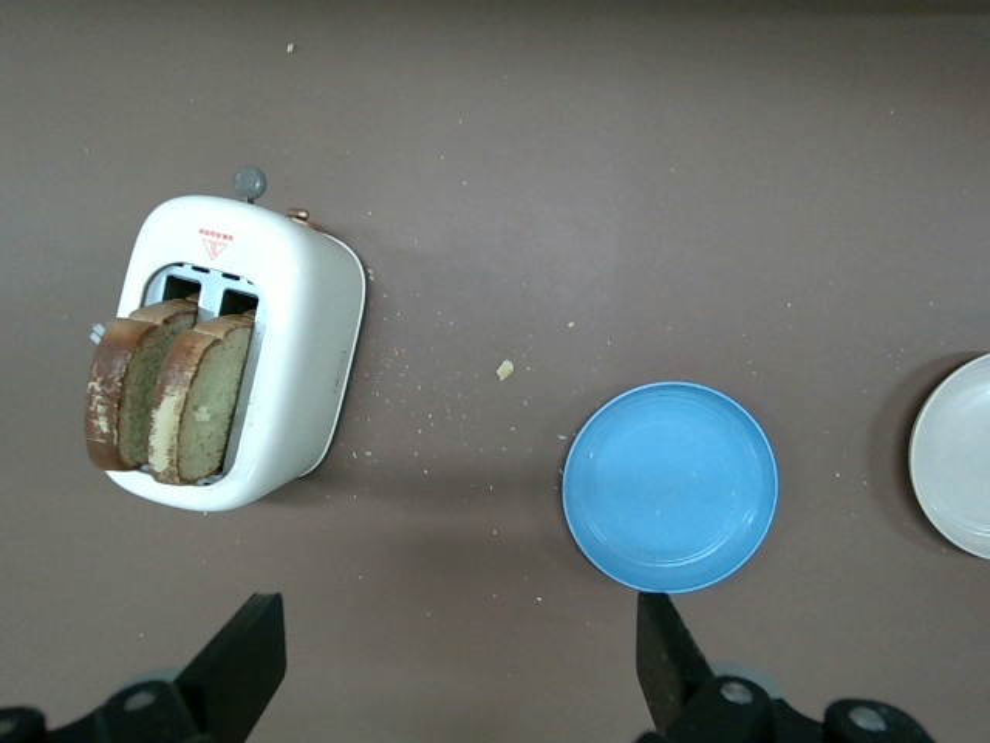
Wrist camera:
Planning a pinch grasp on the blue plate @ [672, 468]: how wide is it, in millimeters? 196 mm
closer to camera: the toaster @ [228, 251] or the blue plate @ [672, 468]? the toaster
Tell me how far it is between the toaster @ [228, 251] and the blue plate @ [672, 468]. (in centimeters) 42 cm
